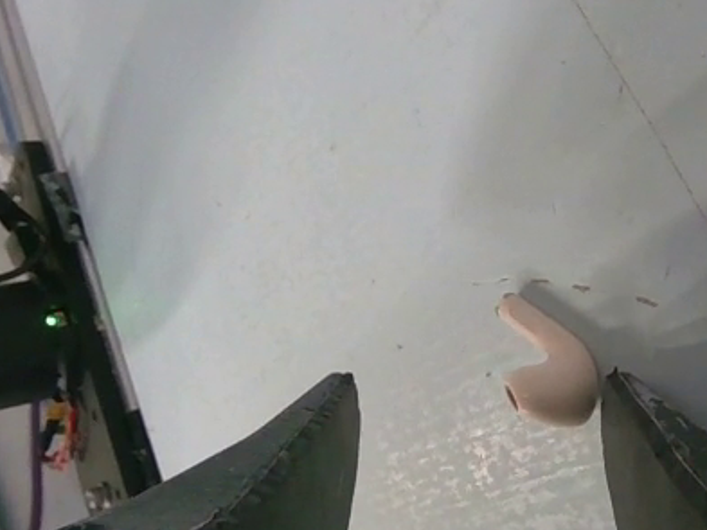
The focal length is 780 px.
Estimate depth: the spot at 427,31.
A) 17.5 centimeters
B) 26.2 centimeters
A) 17.5 centimeters

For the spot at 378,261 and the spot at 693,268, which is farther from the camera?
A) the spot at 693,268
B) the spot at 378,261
B) the spot at 378,261

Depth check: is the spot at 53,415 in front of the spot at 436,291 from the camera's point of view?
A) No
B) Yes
A) No

